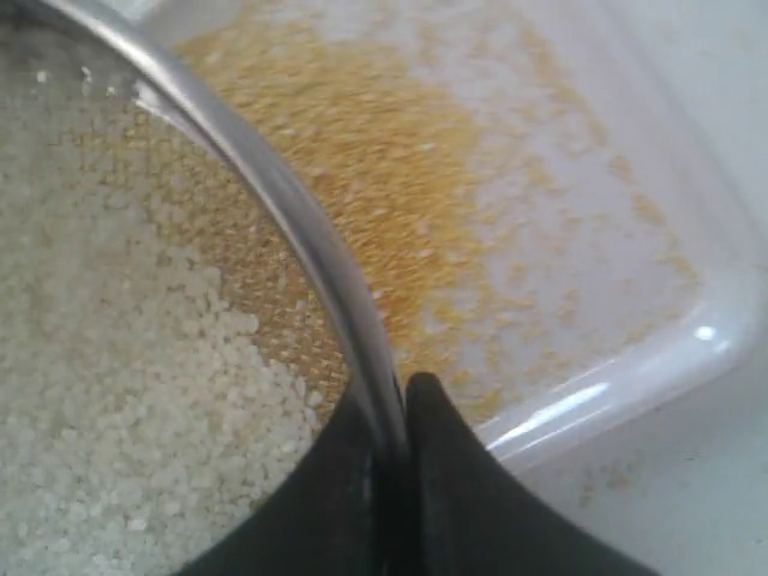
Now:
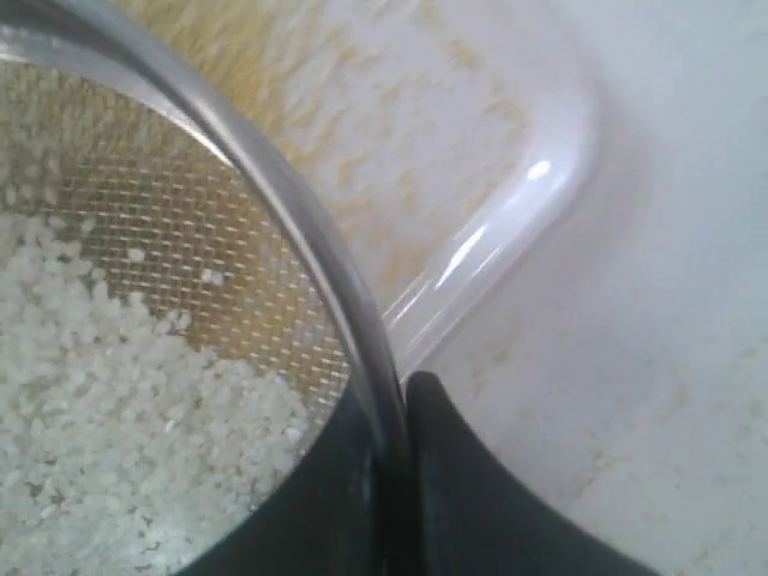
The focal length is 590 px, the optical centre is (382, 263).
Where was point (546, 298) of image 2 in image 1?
[672, 445]
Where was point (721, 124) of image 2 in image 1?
out of view
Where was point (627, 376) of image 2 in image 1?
[725, 543]
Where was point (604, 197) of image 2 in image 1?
[760, 371]
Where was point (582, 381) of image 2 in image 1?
[681, 533]
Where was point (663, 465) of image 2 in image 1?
out of view
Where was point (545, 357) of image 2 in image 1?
[652, 498]
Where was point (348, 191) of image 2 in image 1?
[519, 289]
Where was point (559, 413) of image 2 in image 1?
[648, 555]
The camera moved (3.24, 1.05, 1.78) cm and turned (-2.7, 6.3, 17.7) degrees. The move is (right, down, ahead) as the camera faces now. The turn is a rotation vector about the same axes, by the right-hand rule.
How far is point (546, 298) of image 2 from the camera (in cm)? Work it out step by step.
Match in image 1: (672, 445)
Lens distortion: small
Corrected for the turn = (672, 445) rotated by (2.7, -6.3, -17.7) degrees = (628, 326)
Parallax in x = 628 - 546 = 82 px
Pixels from centre = 628 - 382 = 246 px
Depth = (focal length · move right - pixels from centre · move ahead) / parallax = (590 · 3.24 - 246 · 1.78) / 82 = (1911.6 - 437.88) / 82 = 1473.72 / 82 = 18.0 cm
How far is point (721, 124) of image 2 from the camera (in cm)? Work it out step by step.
Match in image 1: out of view, so can't triangulate
Depth ≈ 17.4 cm
